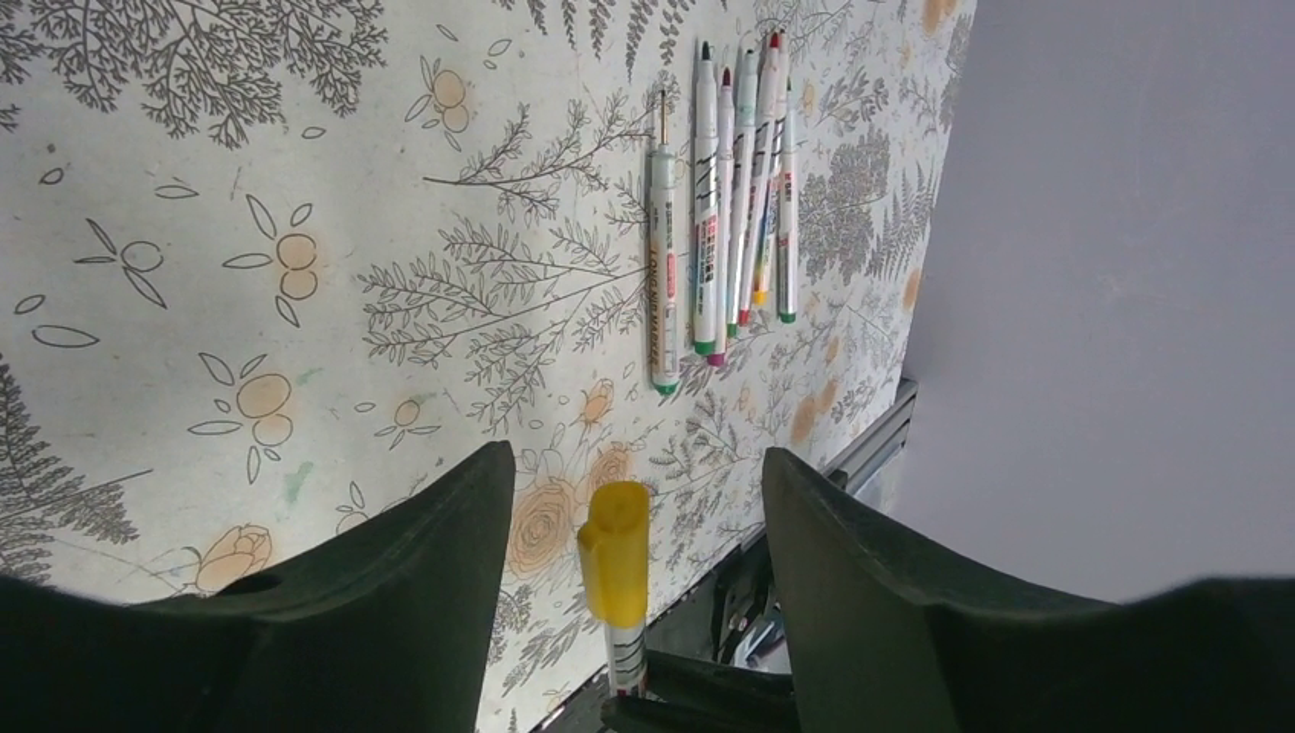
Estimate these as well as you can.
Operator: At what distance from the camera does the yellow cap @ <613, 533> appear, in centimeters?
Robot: 13
